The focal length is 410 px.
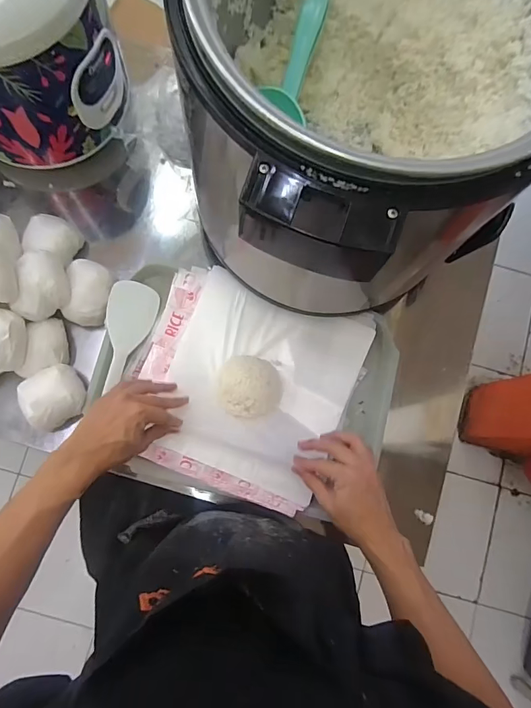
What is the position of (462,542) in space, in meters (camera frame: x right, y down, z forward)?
(0.663, 0.644, 1.366)

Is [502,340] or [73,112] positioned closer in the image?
[73,112]

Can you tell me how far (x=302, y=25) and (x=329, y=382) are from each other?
41.7 cm

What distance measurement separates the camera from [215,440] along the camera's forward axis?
0.568m

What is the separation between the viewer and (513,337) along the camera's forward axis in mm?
1679

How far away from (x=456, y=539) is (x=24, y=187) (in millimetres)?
1532

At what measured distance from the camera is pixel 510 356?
153.3 cm

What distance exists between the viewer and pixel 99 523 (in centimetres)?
60.8

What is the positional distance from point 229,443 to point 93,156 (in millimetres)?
466

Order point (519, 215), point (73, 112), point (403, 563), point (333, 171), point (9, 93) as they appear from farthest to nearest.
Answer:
1. point (519, 215)
2. point (73, 112)
3. point (9, 93)
4. point (403, 563)
5. point (333, 171)

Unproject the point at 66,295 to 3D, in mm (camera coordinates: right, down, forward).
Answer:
(-268, -77, 549)

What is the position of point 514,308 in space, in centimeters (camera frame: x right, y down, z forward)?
(97.8, -17.2, 168.1)

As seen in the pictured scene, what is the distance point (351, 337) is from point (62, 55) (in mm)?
484

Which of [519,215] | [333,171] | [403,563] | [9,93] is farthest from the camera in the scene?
[519,215]

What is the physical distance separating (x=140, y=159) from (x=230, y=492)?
0.524 metres

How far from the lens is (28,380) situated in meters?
0.526

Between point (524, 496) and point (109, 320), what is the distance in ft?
4.804

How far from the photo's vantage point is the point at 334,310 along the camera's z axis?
1.985ft

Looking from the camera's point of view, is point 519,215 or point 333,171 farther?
point 519,215

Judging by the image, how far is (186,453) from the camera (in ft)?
1.843

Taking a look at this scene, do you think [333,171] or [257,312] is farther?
[257,312]

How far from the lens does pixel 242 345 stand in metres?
0.595

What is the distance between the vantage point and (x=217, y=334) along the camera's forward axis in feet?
1.939
